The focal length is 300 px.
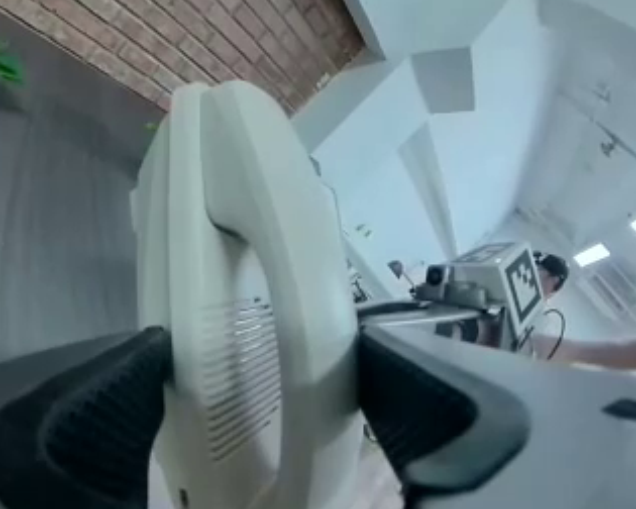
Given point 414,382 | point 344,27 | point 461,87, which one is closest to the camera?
point 414,382

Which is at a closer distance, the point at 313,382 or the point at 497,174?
the point at 313,382

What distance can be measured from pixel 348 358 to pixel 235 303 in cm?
3.8

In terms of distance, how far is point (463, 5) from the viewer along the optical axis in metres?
0.82

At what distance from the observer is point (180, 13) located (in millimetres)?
573

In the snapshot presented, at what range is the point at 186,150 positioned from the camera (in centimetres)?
8.8

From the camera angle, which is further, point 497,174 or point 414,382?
point 497,174

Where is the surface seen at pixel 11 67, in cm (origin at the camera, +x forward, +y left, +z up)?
(20.5, 37.3, 21.0)

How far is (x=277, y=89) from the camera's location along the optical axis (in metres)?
0.96

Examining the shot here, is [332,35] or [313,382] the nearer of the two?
[313,382]

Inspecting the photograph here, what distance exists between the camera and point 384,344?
0.09 meters

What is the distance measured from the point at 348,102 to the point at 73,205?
964mm

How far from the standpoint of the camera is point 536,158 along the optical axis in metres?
3.61

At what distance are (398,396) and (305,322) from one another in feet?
0.10

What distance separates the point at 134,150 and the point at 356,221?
174.4 centimetres

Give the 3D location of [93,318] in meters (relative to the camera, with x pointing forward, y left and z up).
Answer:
(0.251, 0.212, -0.073)

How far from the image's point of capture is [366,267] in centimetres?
181.8

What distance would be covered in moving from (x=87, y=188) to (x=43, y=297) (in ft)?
0.63

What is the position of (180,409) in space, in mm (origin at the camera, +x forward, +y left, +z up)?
(88, 40, -51)

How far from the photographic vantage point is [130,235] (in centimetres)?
36.2

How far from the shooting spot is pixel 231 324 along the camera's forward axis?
97 millimetres

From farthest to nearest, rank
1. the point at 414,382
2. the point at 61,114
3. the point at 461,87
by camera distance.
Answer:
the point at 461,87 → the point at 61,114 → the point at 414,382

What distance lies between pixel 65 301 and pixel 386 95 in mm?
1129
